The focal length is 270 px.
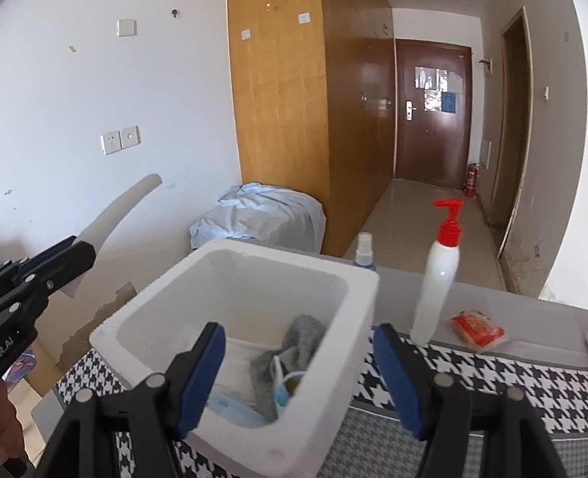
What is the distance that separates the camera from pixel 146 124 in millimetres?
979

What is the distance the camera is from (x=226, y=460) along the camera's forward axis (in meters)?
0.102

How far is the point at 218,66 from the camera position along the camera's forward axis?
123.1 centimetres

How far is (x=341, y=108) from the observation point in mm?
1369

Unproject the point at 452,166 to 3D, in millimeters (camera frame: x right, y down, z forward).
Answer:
(2125, -1009, 3072)

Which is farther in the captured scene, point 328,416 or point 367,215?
point 367,215

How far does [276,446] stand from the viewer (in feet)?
0.313

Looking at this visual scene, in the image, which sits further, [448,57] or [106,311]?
[448,57]

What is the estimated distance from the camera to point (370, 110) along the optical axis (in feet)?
6.369

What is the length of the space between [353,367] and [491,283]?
1854mm

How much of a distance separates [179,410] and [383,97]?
2.905 metres

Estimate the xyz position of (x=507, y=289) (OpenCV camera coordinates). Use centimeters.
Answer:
(144.5, 31.2, 136.2)

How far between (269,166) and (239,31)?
864 mm

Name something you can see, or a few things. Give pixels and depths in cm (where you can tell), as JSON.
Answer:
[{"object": "pale blue packet", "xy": [228, 406], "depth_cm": 20.5}, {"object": "houndstooth tablecloth", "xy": [473, 379], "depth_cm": 25.0}, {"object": "blue face mask", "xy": [285, 379]}, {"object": "red packet", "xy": [478, 325], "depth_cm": 30.3}, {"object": "grey cloth", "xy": [305, 338], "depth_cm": 23.5}, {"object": "small spray bottle", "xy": [364, 252], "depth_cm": 34.3}]

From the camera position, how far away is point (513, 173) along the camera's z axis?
1.823 m

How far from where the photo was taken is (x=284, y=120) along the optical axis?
133.7cm

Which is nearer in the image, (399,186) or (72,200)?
(72,200)

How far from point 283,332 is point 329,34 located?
1.413m
